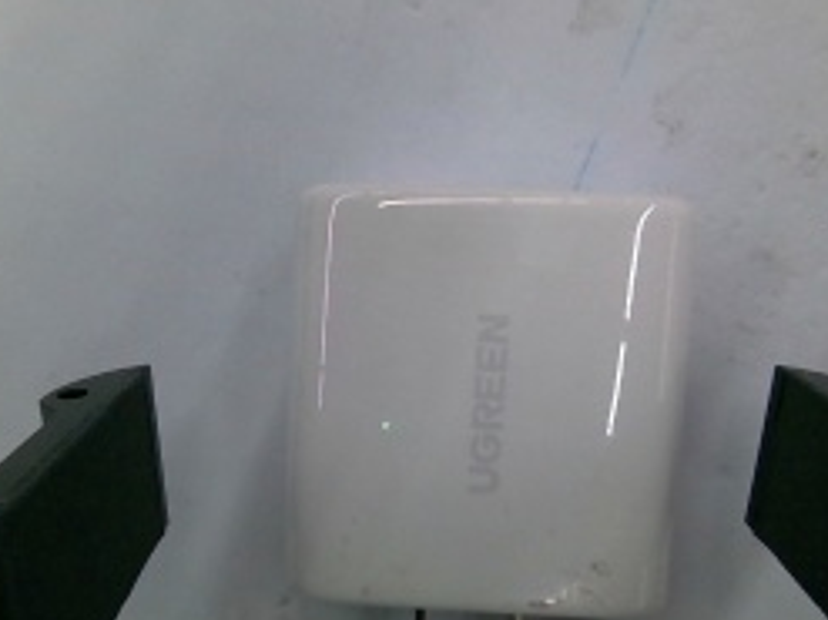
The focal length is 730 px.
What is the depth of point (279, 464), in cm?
11.2
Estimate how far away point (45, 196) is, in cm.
10.9
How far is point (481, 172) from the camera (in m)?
0.11
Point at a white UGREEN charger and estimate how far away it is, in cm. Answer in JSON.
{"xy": [487, 400], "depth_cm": 8.4}
